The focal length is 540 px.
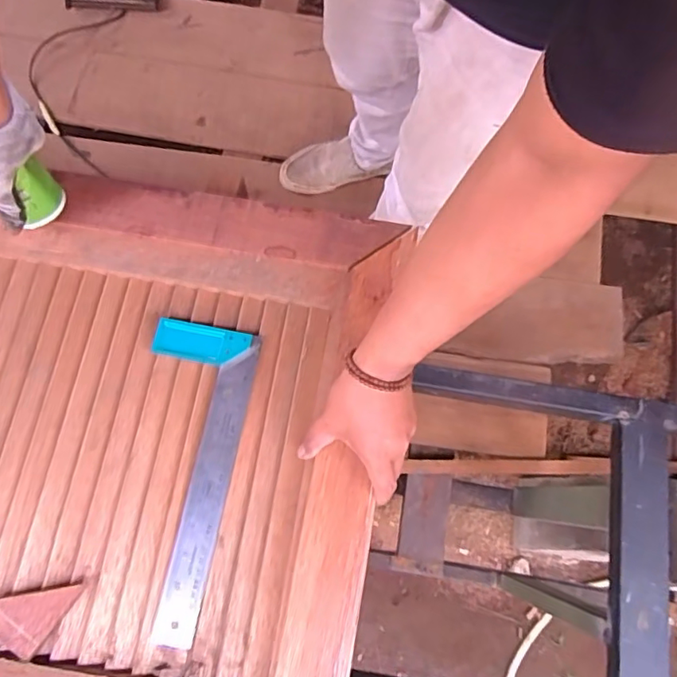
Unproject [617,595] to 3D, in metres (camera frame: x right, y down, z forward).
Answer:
(0.325, 0.299, 0.619)

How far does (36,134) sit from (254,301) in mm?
253

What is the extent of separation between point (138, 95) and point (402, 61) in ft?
2.677

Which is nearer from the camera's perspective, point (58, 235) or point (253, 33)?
point (58, 235)

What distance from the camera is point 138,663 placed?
485 millimetres

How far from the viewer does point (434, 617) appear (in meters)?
1.597

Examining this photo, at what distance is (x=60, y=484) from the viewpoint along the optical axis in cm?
52.9

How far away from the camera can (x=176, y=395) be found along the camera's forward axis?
1.844ft

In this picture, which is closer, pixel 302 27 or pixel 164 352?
pixel 164 352

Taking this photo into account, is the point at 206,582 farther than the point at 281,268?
No

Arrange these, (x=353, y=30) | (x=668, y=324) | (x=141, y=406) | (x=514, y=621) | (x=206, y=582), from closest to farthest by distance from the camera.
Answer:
(x=206, y=582)
(x=141, y=406)
(x=353, y=30)
(x=514, y=621)
(x=668, y=324)

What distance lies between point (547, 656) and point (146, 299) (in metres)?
1.651

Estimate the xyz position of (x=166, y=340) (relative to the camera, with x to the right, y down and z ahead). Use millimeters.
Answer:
(-182, 2, 568)

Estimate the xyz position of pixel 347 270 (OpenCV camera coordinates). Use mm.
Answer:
(10, -75, 588)

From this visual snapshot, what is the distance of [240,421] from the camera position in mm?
552

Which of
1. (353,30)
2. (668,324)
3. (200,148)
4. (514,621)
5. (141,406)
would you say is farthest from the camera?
(668,324)

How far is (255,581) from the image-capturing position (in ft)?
1.671

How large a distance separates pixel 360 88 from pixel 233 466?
57.6cm

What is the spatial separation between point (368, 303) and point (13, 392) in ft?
1.253

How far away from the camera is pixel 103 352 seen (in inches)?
22.63

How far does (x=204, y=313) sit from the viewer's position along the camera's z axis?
1.939ft

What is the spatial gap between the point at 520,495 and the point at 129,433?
807mm

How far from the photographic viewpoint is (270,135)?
4.021 ft
